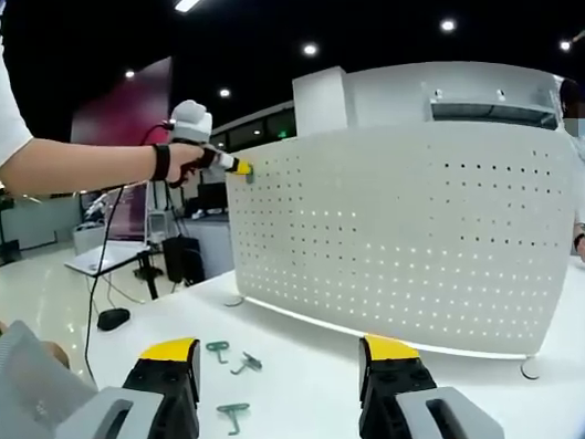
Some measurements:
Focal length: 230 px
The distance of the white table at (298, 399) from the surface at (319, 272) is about 23.6 centimetres.
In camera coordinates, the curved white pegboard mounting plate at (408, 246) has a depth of 32.6 centimetres.
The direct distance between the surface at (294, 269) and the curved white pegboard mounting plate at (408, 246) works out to 23.0 centimetres.
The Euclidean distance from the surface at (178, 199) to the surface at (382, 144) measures 506.9 centimetres.
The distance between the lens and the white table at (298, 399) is 24.9 centimetres.
